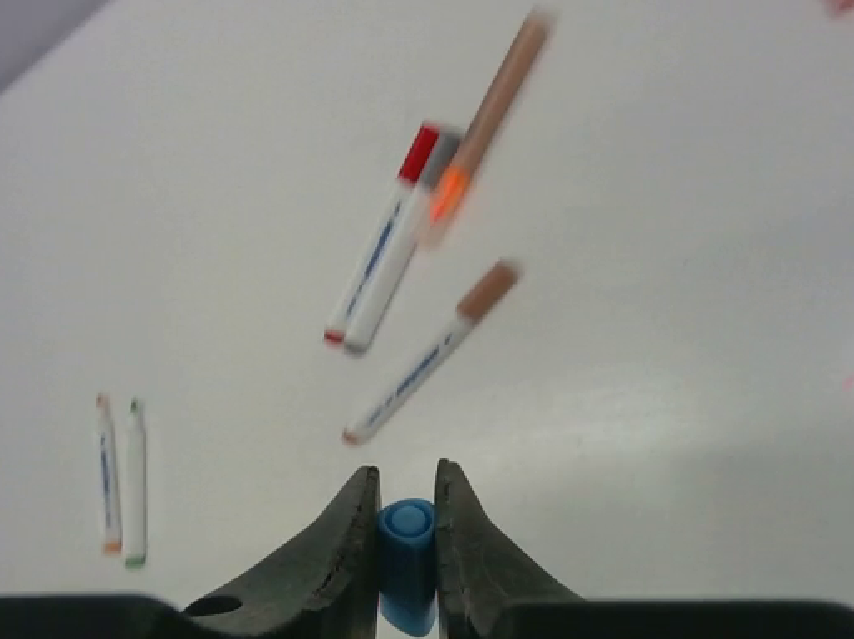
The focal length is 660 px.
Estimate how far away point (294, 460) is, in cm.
37.2
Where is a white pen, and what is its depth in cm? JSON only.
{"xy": [502, 276], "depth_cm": 30.1}
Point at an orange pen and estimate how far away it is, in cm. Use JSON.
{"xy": [514, 72], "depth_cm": 30.2}
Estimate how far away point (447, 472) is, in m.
0.137
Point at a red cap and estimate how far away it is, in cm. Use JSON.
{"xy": [424, 141], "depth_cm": 32.3}
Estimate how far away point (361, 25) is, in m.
0.360
